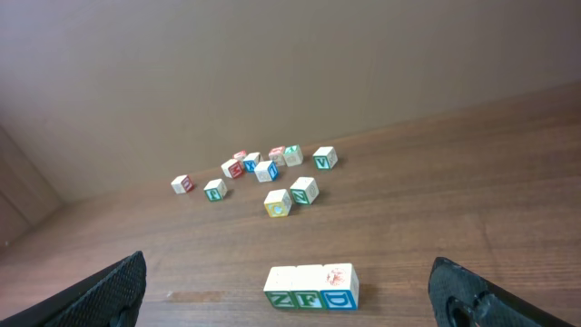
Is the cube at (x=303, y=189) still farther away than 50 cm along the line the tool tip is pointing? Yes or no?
No
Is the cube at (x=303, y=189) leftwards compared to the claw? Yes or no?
No
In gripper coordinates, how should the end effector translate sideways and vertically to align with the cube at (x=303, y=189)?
Right: 2.2 cm, down: 14.8 cm
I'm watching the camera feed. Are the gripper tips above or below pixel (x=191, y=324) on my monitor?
Above
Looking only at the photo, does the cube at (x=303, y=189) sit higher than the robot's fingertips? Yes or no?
Yes
